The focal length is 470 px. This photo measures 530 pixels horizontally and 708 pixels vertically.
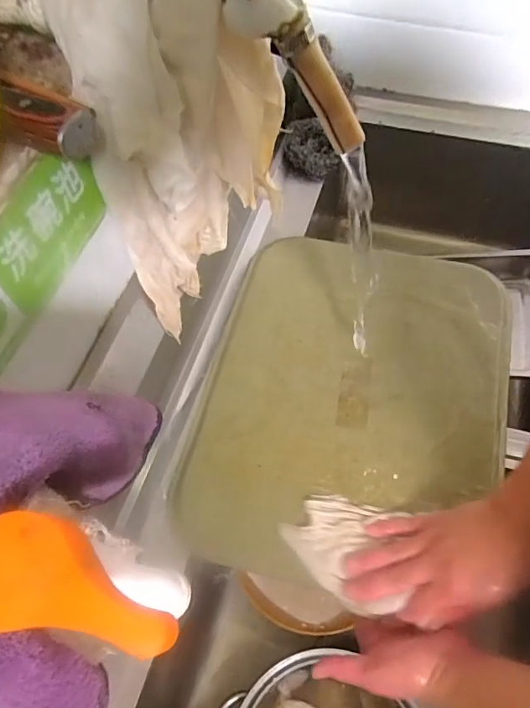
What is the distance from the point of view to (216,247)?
1.591 feet

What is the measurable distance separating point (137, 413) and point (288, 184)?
2.024 ft

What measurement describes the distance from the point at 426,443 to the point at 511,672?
22.9 cm

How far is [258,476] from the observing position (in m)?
0.49

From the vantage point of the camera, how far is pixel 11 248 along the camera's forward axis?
32.7 centimetres

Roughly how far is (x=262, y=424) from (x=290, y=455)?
0.05 metres

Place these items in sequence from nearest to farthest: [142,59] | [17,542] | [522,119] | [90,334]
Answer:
[17,542]
[142,59]
[90,334]
[522,119]

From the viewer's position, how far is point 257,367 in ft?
1.82

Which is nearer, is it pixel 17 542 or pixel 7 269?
pixel 17 542

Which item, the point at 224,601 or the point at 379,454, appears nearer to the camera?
the point at 379,454

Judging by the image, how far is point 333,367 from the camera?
55.8 cm

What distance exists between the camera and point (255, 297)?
0.61m

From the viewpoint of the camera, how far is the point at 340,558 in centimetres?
43.8

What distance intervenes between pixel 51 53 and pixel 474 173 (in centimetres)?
75.0

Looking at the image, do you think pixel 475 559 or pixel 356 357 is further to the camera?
pixel 356 357

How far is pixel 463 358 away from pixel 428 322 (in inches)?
2.44

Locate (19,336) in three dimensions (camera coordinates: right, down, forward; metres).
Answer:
(-0.173, -0.010, 0.346)

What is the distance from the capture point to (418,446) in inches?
19.85

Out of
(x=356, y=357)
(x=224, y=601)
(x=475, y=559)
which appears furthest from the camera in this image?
(x=224, y=601)

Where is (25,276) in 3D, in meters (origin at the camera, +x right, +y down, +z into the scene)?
(-0.165, -0.051, 0.343)

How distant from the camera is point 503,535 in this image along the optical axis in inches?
14.80

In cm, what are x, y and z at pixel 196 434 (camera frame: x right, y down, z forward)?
(-7.5, 9.2, 51.6)

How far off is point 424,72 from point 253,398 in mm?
731
